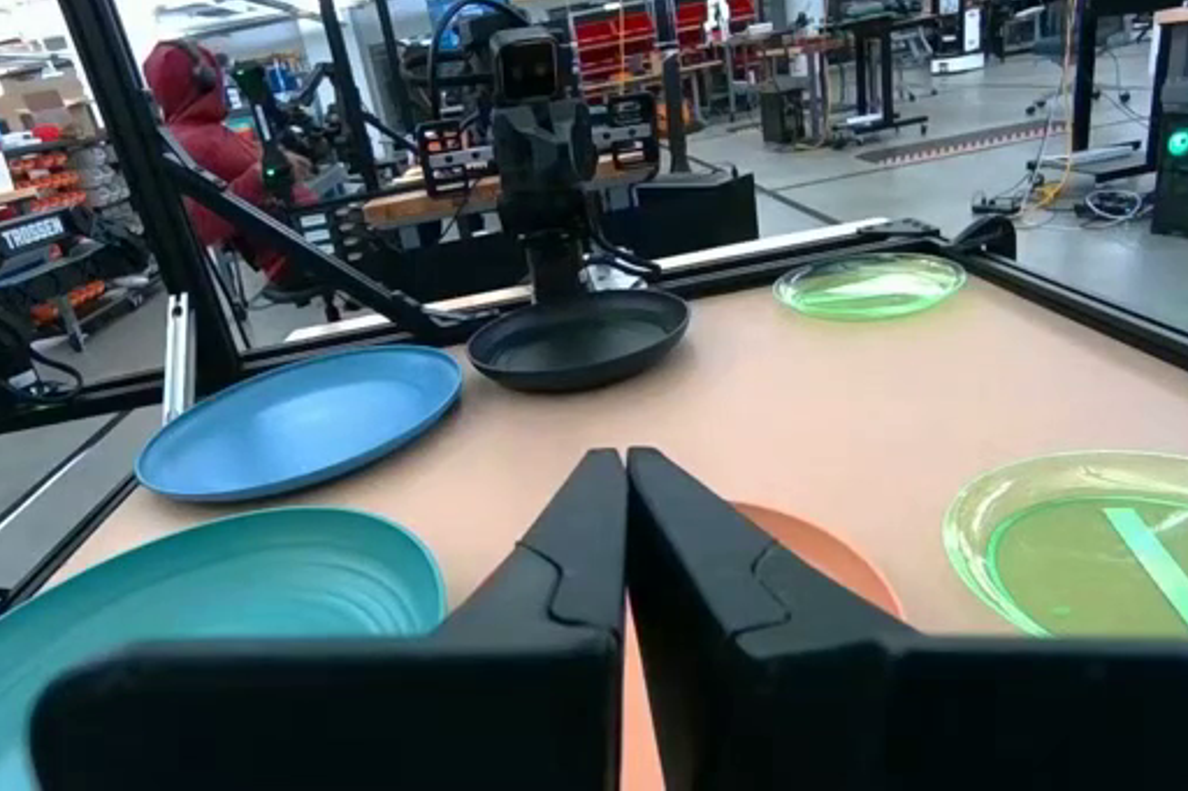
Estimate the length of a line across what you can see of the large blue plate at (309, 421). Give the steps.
Real size ≈ 25.1 cm
Edges: (140, 478), (459, 372)
Size in the image = √((459 - 140)² + (478 - 372)²) = 336 px
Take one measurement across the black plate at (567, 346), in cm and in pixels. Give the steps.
Real size ≈ 18.4 cm
Edges: (473, 365), (686, 319)
Size in the image = √((686 - 473)² + (365 - 319)²) = 218 px
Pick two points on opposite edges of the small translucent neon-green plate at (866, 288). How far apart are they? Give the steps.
Real size ≈ 15.2 cm
Edges: (776, 286), (961, 286)
Size in the image = 961 - 776 = 185 px
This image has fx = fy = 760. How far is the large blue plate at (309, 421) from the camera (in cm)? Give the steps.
Depth = focal length × real size / size in the image = 760 × 25.1 / 336 = 56.8 cm
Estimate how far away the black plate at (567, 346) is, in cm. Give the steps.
Depth = focal length × real size / size in the image = 760 × 18.4 / 218 = 64.1 cm
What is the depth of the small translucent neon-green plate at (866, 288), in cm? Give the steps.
Depth = focal length × real size / size in the image = 760 × 15.2 / 185 = 62.4 cm
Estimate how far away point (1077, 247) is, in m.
2.965
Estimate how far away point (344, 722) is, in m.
0.036
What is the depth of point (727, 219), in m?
2.535
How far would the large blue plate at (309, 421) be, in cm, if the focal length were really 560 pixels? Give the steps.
Depth = focal length × real size / size in the image = 560 × 25.1 / 336 = 41.8 cm
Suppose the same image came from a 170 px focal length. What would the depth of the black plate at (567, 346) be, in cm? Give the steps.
Depth = focal length × real size / size in the image = 170 × 18.4 / 218 = 14.3 cm
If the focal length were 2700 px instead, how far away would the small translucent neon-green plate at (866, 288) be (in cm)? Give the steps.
Depth = focal length × real size / size in the image = 2700 × 15.2 / 185 = 221.8 cm
